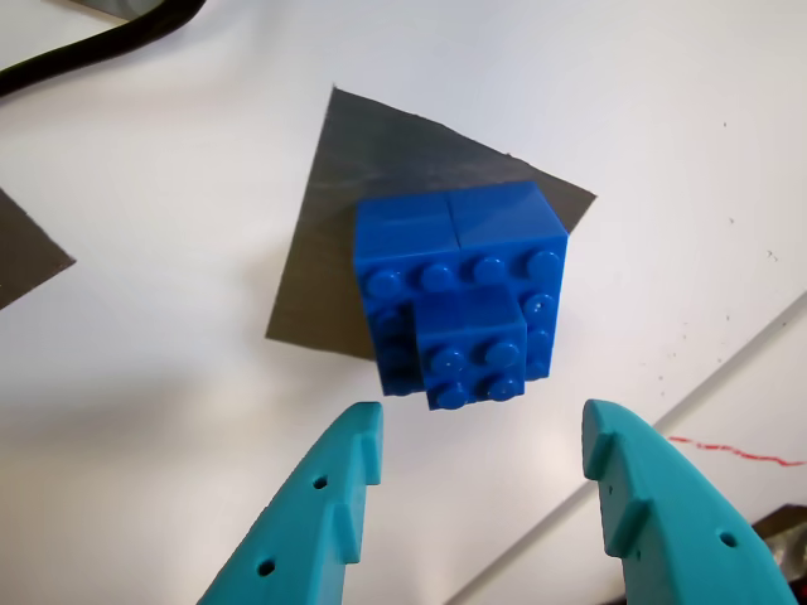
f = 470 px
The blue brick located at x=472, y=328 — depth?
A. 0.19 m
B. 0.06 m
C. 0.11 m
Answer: B
